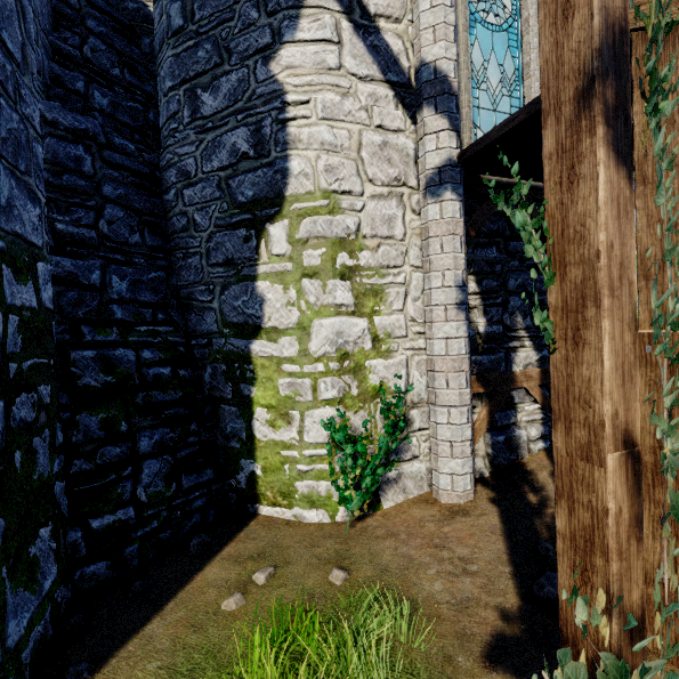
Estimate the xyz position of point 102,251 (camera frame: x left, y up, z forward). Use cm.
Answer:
(347, 129, 538)

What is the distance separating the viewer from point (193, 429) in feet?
18.5

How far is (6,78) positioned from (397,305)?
4.81 meters

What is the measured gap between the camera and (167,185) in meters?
6.26

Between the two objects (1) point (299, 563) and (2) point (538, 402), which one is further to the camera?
(2) point (538, 402)

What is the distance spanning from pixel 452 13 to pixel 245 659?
7.97 m

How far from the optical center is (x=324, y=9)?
5121 millimetres

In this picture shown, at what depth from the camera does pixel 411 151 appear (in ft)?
18.4

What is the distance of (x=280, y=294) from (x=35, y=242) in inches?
108

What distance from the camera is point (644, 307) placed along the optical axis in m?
2.95

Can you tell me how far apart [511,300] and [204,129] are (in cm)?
573

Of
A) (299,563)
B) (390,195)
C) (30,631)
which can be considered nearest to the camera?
(30,631)

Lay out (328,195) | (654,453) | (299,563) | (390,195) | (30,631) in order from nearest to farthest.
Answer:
1. (654,453)
2. (30,631)
3. (299,563)
4. (328,195)
5. (390,195)

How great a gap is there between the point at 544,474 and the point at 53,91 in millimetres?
9596

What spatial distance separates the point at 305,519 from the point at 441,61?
681 cm

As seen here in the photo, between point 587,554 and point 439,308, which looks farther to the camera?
point 439,308

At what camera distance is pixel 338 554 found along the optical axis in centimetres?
450

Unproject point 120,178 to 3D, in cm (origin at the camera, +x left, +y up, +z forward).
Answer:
(348, 255, 584)

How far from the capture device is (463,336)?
5.26 meters

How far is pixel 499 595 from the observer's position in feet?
11.8

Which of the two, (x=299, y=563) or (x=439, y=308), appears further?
(x=439, y=308)

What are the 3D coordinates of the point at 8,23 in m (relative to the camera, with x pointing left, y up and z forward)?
(3.02, 2.89, 3.37)

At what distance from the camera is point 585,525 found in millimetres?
1986
